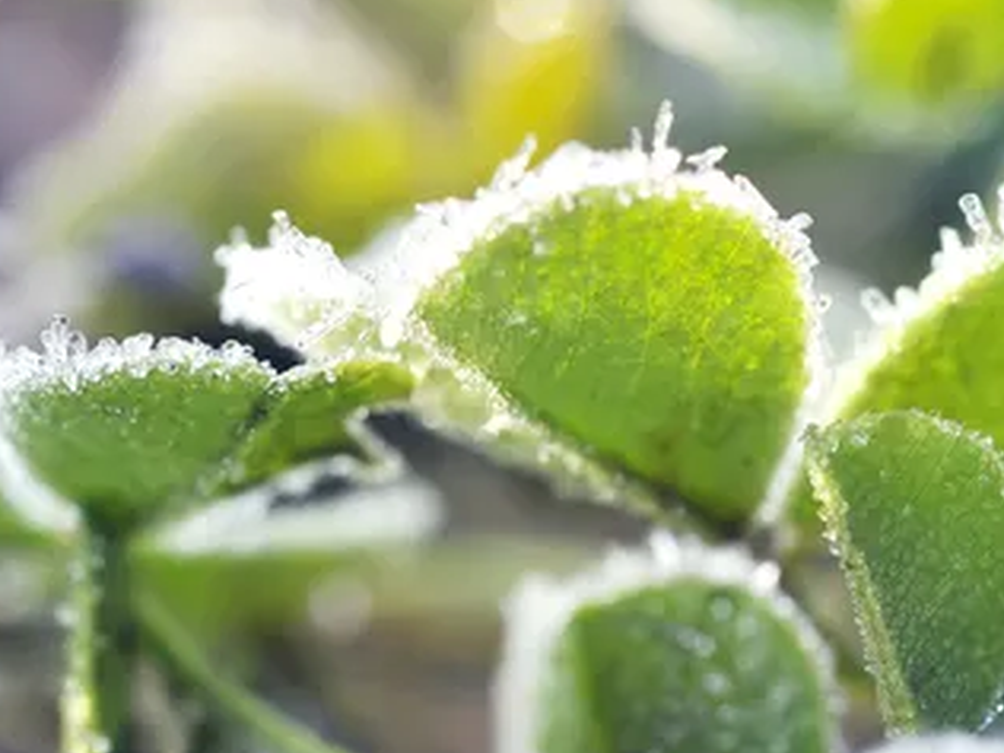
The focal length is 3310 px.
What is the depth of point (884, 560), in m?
0.083
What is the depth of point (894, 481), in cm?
8.3
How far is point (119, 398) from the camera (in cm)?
8.4
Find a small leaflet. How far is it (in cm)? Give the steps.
Location: (621, 319)
Edges: (401, 236), (811, 386)
Size in the image = √((811 - 401)² + (386 - 236)²) = 437 px
Physical size ≈ 1.1 cm
Distance = focal length × physical size / size in the image = 3310 × 1.1 / 437 = 8.3 cm
